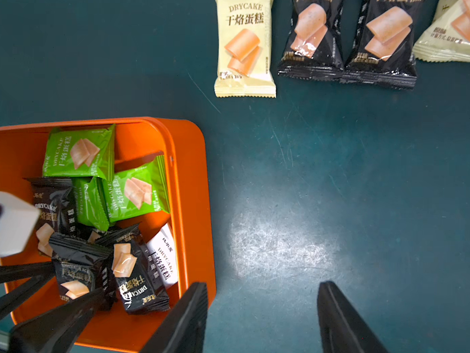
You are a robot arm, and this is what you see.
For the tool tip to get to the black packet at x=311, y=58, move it 46 millimeters right, 82 millimeters up and 133 millimeters forward.
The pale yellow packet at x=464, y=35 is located 213 millimeters from the end effector's fingertips.
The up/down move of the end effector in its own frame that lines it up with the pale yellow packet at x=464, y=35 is 96 millimeters up.
